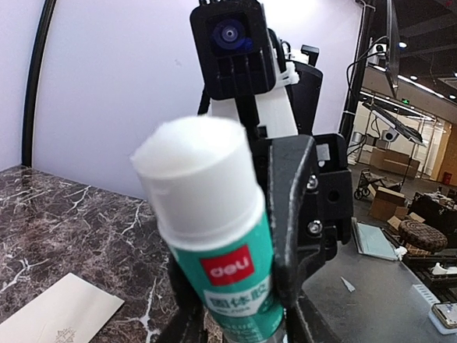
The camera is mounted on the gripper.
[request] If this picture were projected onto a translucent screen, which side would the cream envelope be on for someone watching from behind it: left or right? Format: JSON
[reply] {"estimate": "right"}
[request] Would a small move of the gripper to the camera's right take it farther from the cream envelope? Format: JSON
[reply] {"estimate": "yes"}
